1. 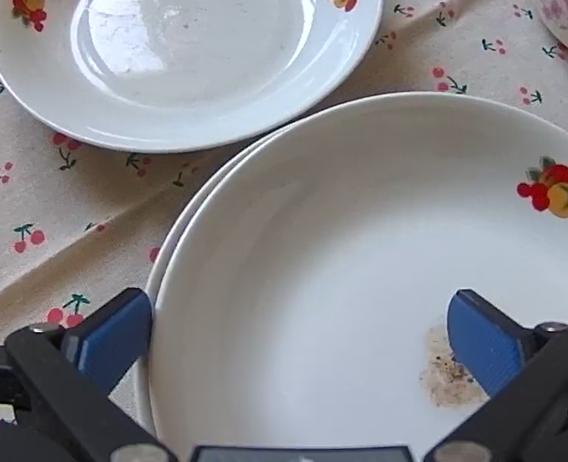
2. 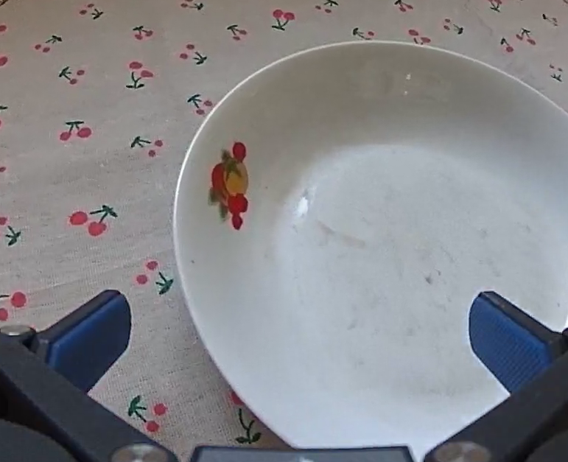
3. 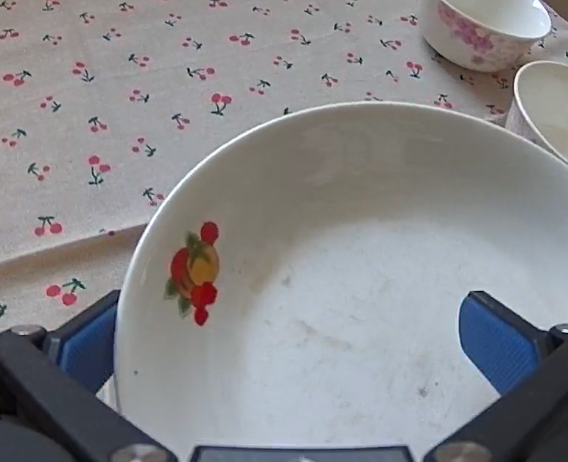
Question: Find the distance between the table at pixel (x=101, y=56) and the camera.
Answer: 31.5cm from the camera.

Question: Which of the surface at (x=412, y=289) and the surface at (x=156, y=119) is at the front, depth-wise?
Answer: The surface at (x=412, y=289) is closer to the camera.

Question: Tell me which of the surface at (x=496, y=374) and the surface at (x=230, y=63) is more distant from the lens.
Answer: The farther one is the surface at (x=230, y=63).

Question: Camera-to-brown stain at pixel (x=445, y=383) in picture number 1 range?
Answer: It's about 17.0cm away.

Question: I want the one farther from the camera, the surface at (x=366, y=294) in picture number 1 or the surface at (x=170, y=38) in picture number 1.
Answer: The surface at (x=170, y=38) in picture number 1, it's more distant.

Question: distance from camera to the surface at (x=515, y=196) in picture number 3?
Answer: I'd say 19.1cm.

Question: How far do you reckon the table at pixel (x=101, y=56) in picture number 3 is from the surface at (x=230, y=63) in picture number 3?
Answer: roughly 8.2cm

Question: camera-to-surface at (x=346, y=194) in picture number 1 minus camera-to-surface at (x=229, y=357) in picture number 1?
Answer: By about 2.8cm.

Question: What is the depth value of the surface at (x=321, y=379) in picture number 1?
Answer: 16.8cm.

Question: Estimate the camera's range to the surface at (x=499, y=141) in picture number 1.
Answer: Approximately 18.0cm.

